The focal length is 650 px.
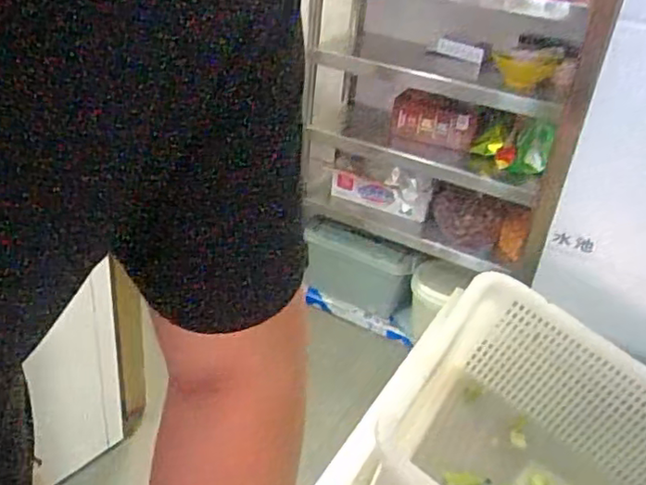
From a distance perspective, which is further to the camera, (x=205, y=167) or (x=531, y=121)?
(x=531, y=121)

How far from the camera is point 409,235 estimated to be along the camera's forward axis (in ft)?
6.66

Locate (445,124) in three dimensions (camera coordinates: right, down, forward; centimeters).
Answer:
(33.6, -32.4, 181.0)

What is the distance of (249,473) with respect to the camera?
0.43 metres

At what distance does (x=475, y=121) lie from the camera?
178.2cm

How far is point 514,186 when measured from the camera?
1640 millimetres

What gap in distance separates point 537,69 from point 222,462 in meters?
1.39

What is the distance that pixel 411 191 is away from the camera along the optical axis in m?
1.85

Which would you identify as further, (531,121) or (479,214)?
(479,214)

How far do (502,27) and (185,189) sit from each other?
4.871ft

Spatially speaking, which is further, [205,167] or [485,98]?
[485,98]

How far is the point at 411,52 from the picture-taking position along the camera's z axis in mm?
1837

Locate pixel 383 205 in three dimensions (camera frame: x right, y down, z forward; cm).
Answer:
(18.5, -11.4, 201.5)

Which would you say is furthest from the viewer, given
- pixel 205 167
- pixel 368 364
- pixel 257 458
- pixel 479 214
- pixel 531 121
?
pixel 368 364

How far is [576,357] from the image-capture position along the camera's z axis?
2.504 ft

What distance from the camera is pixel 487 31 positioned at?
1671mm

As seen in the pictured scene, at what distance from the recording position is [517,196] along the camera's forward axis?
1.63m

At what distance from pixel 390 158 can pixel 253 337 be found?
1.51m

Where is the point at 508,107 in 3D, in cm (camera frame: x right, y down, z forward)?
(46.6, -34.1, 166.2)

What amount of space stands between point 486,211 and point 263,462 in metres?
1.54

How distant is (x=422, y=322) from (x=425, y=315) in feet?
0.08

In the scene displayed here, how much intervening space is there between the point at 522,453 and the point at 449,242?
4.046 ft

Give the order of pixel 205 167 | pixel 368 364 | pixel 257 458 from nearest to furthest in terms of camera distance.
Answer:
pixel 205 167
pixel 257 458
pixel 368 364
